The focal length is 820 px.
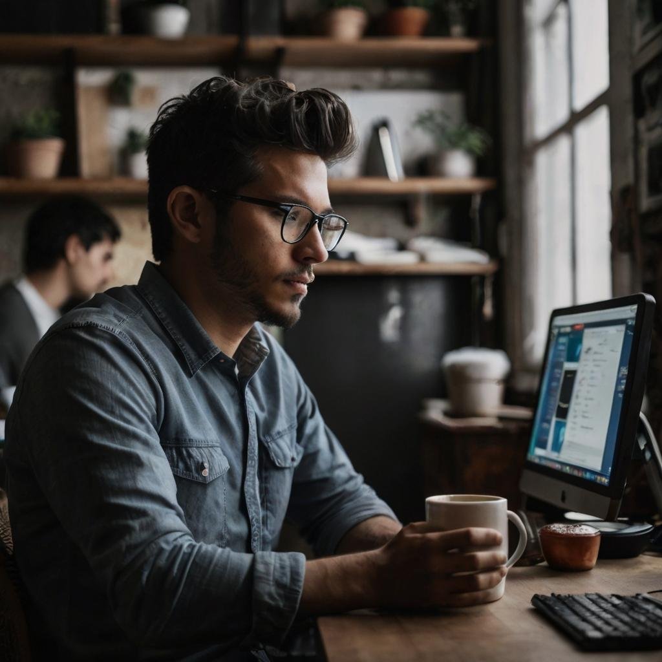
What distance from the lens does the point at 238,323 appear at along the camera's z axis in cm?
149

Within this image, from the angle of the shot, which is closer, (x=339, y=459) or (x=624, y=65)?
(x=339, y=459)

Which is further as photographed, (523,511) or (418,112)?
(418,112)

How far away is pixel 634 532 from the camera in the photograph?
133 centimetres

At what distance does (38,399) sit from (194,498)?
30cm

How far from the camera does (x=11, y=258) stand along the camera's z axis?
383 cm

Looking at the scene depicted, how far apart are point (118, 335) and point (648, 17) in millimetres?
1745

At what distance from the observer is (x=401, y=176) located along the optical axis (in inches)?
147

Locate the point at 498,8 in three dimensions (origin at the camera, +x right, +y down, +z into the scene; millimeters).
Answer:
(781, -1503, 3797)

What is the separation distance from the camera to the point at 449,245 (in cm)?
373

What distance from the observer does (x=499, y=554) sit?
3.43 feet

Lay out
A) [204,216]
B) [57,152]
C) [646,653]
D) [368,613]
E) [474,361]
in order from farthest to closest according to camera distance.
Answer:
[57,152] → [474,361] → [204,216] → [368,613] → [646,653]

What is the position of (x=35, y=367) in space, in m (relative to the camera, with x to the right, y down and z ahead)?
(-0.42, 0.05, 1.17)

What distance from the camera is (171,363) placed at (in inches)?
51.5

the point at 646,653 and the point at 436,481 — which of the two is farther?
the point at 436,481

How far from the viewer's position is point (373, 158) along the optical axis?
3.75m

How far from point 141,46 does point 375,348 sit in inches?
67.6

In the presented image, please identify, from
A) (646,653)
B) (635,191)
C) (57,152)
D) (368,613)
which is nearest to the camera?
(646,653)

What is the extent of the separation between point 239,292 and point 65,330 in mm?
343

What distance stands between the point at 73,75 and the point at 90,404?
3.04 m

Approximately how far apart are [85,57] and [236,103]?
8.59 feet

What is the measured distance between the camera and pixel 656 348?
2061mm

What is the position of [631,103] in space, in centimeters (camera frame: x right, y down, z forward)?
(87, -66, 237)
